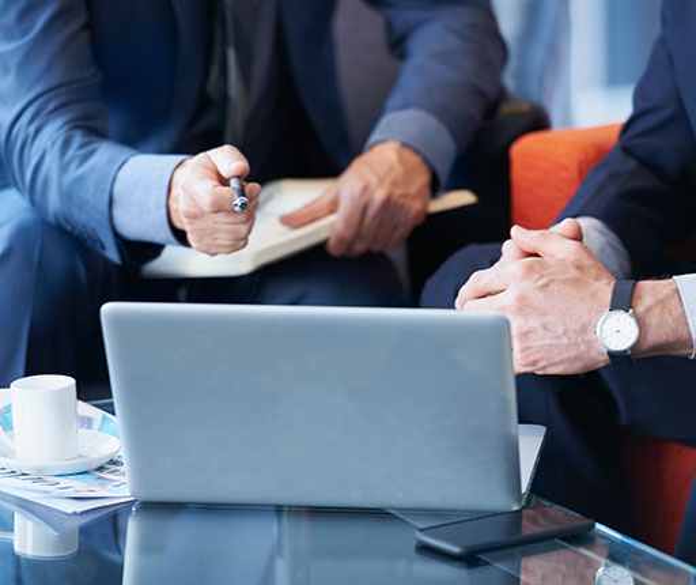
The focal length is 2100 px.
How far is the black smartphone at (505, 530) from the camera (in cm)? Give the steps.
Edge pixels: (421, 545), (580, 516)
Actual span parallel to the image plane ≈ 13.4 cm
Apparent span = √((580 − 421)² + (545 − 516)²) = 162 px
Depth = focal length × actual span ÷ apparent span = 2100 × 13.4 ÷ 162 = 173.7 cm
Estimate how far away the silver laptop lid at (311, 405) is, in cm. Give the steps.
Edge pixels: (113, 402), (516, 413)
Actual span parallel to the image plane ≈ 33.4 cm
Apparent span = √((516 − 113)² + (413 − 402)²) = 403 px
Depth = focal length × actual span ÷ apparent span = 2100 × 33.4 ÷ 403 = 174.0 cm
